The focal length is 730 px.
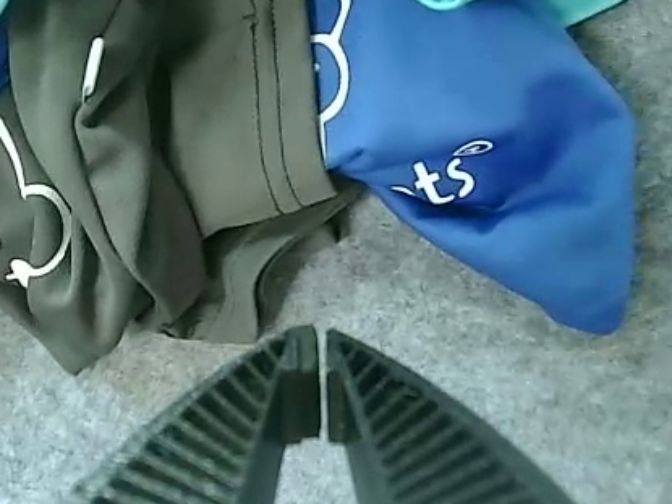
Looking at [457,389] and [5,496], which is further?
[5,496]

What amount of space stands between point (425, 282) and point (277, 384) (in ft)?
0.461

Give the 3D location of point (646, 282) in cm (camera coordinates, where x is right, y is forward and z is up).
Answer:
(10.2, 23.8, -1.0)

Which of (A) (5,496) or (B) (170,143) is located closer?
(B) (170,143)

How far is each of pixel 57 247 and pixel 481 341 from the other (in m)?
0.141

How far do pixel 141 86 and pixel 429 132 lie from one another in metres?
0.086

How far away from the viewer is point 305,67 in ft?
0.707

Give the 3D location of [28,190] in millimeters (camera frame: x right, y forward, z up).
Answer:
(-93, 225, 19)

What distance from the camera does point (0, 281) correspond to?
256 millimetres

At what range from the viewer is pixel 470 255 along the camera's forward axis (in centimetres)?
22.5

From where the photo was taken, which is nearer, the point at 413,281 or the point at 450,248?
the point at 450,248

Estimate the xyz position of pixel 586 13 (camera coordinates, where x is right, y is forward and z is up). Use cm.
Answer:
(8.2, 23.5, 7.8)

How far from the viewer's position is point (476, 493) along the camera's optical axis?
92mm

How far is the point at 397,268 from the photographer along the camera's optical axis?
0.257 metres

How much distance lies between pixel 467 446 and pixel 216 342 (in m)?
0.179

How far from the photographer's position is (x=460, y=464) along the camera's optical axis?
0.320 feet

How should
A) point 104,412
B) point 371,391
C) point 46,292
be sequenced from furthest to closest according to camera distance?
point 104,412
point 46,292
point 371,391

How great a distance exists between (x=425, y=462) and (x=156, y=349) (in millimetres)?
196

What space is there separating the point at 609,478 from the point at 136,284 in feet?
0.536

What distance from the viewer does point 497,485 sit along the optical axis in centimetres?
9.3

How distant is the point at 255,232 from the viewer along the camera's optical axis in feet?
0.780

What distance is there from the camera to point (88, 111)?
0.201 m

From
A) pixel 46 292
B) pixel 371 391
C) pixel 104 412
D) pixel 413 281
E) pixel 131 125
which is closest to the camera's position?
pixel 371 391
